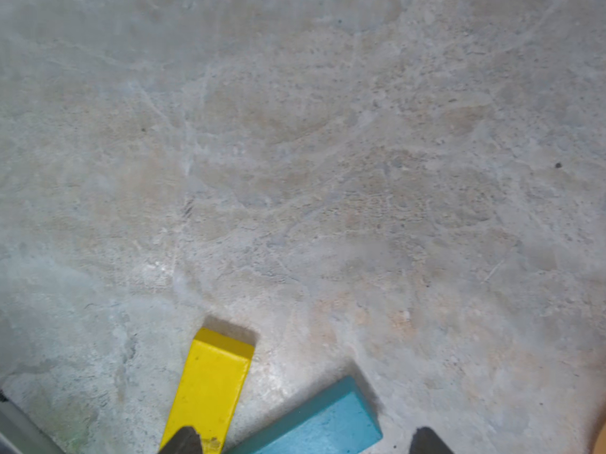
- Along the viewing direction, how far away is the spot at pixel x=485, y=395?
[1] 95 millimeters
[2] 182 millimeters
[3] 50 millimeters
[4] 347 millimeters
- 2
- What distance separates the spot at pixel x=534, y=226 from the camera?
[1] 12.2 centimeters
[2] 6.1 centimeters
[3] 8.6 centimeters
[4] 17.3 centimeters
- 4
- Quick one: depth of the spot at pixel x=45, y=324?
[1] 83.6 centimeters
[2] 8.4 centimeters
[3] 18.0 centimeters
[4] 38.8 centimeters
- 3
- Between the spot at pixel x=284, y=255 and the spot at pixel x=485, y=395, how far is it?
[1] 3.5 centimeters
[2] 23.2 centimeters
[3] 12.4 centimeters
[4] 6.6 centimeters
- 3
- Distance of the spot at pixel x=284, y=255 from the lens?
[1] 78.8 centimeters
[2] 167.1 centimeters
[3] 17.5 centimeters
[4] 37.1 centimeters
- 3
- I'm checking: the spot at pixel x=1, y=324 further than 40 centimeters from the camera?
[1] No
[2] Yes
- 1
